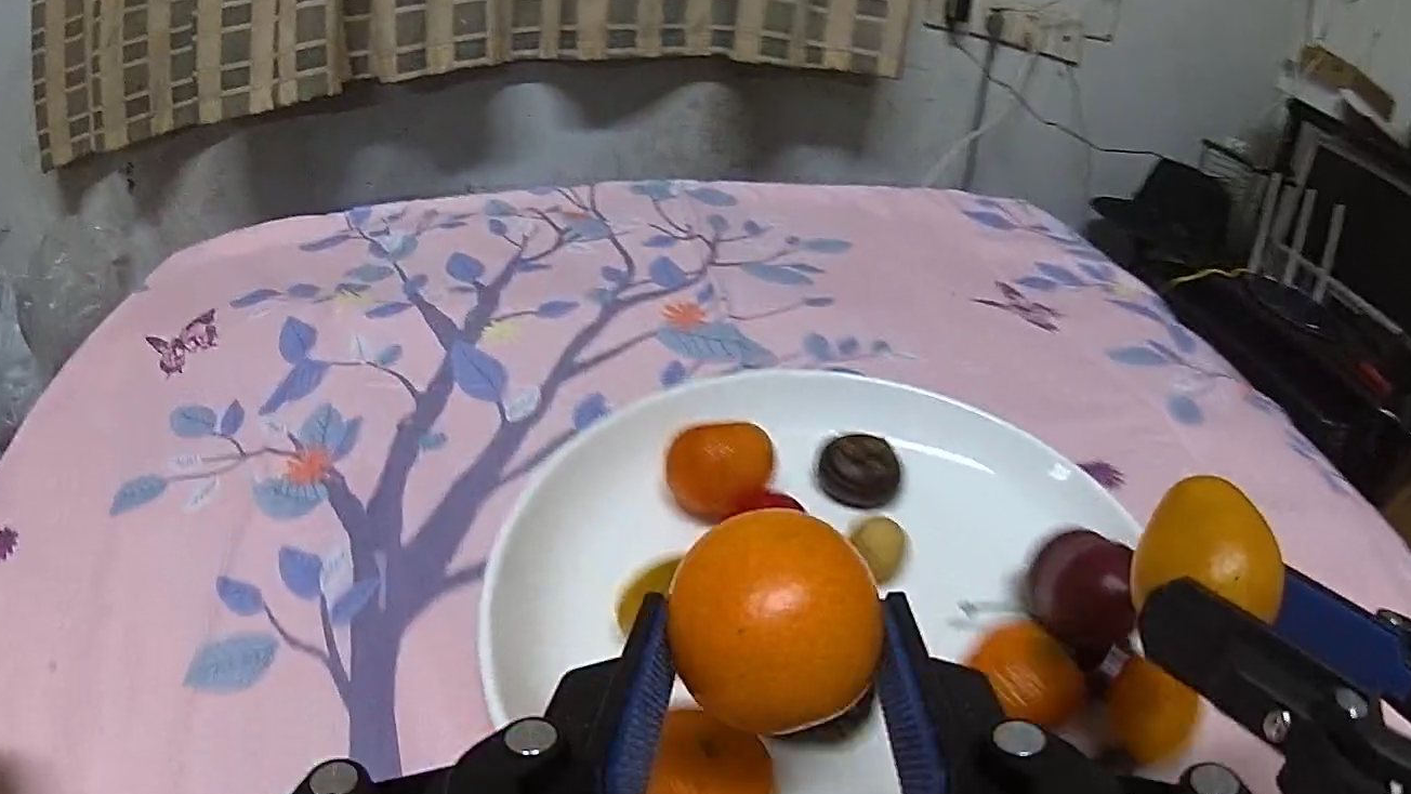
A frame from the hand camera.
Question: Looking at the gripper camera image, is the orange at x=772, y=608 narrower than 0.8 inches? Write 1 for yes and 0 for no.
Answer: 0

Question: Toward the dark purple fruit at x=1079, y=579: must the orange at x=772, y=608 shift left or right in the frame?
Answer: right

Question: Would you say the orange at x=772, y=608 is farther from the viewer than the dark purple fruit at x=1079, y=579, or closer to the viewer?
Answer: closer

